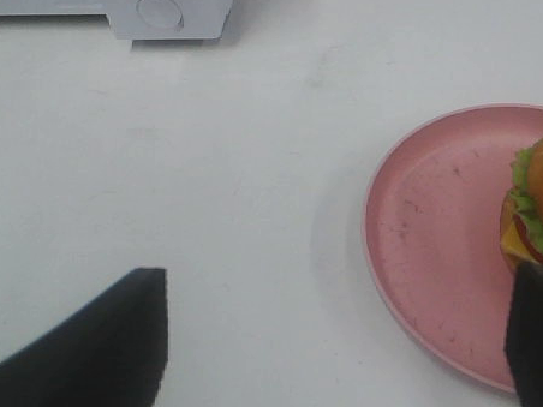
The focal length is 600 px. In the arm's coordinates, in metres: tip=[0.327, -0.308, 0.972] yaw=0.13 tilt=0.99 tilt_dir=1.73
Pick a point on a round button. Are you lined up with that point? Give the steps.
Round button: at (160, 11)
Going straight down, the gripper lands: below the picture
Offset right in the picture: about -0.151 m
Offset up in the picture: about 0.344 m
Picture right, in the arm's axes = (cos(yaw), sin(yaw)) = (cos(0.13), sin(0.13)) = (0.992, 0.130)
Picture up, in the arm's axes = (-sin(yaw), cos(yaw)) = (-0.130, 0.992)
Move = offset right * picture right + offset up * picture up = -0.151 * (0.992, 0.130) + 0.344 * (-0.130, 0.992) = (-0.195, 0.322) m
New position = tip + move = (0.327, -0.308) + (-0.195, 0.322) = (0.132, 0.014) m
Distance to move = sqrt((-0.195)^2 + 0.322^2) = 0.376 m
Lined up (within 0.02 m)? 0.376 >= 0.02, so no
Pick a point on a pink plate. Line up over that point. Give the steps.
Pink plate: at (431, 211)
Going straight down, the gripper lands: below the picture
Offset right in the picture: about 0.060 m
Offset up in the picture: about 0.162 m
Picture right, in the arm's axes = (cos(yaw), sin(yaw)) = (cos(0.13), sin(0.13)) = (0.992, 0.130)
Picture up, in the arm's axes = (-sin(yaw), cos(yaw)) = (-0.130, 0.992)
Move = offset right * picture right + offset up * picture up = 0.060 * (0.992, 0.130) + 0.162 * (-0.130, 0.992) = (0.038, 0.169) m
New position = tip + move = (0.327, -0.308) + (0.038, 0.169) = (0.365, -0.139) m
Distance to move = sqrt(0.038^2 + 0.169^2) = 0.173 m
Lined up already (within 0.02 m)? 0.173 >= 0.02, so no
